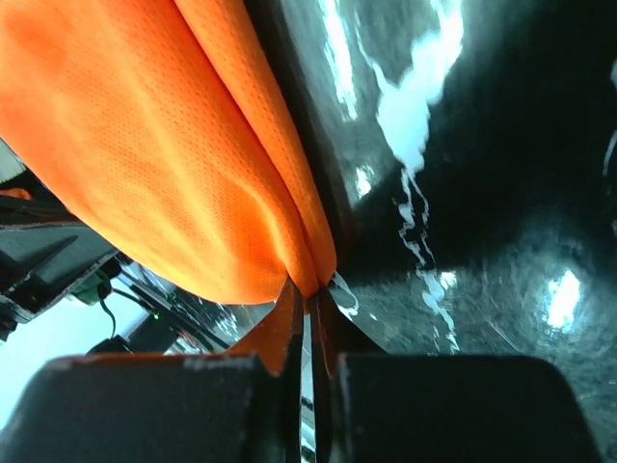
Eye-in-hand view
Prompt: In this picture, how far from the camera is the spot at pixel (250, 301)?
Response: 0.149 m

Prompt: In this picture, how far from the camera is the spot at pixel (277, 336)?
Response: 0.086 m

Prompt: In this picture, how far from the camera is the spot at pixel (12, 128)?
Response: 0.145 m

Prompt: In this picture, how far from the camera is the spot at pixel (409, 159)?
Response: 0.077 m

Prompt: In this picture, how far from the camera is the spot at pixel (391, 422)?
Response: 0.036 m

